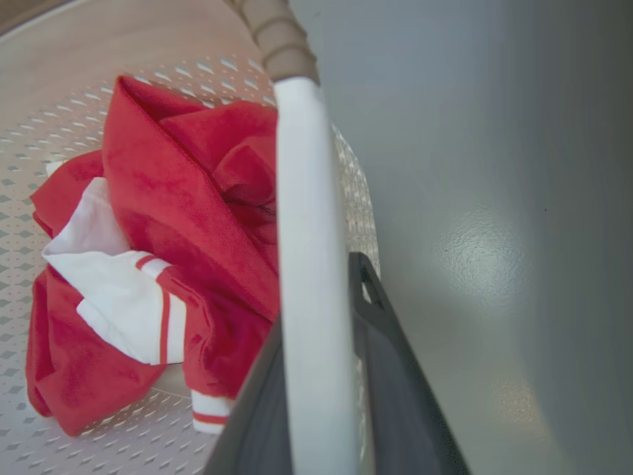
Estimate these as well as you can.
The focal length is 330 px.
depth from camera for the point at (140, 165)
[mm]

The point at (140, 165) sits about 153 millimeters away.

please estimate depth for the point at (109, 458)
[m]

The point at (109, 458) sits about 0.19 meters away.

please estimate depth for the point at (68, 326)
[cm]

I'd say 20 centimeters.

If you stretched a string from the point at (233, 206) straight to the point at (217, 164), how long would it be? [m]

Approximately 0.02 meters.

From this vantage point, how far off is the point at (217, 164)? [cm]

It's 16 centimeters away.

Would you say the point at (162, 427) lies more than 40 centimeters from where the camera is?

no

